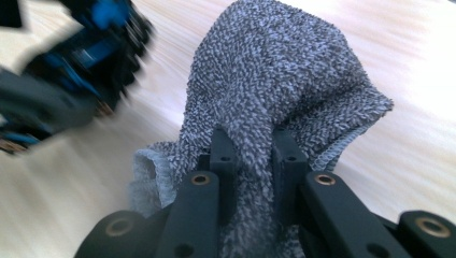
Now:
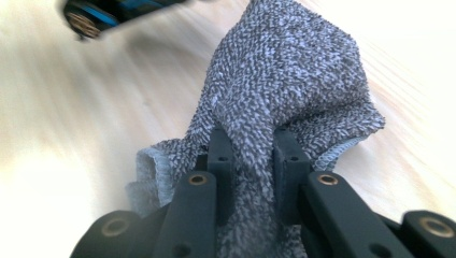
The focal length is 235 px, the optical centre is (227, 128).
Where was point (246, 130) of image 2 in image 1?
moved
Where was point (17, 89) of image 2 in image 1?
out of view
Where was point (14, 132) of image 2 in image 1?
out of view
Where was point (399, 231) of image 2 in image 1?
on the gripper
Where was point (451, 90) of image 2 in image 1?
hidden
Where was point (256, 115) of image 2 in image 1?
moved
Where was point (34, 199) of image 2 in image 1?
out of view
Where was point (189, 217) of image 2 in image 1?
on the gripper
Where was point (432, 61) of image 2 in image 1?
hidden
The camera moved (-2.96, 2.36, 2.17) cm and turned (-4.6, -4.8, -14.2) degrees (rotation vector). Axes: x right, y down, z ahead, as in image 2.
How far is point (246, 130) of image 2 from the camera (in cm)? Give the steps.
Same point in image 1: it moved, so can't triangulate
Depth: about 8.6 cm
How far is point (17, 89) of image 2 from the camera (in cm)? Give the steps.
Same point in image 1: out of view, so can't triangulate
Depth: about 19.8 cm
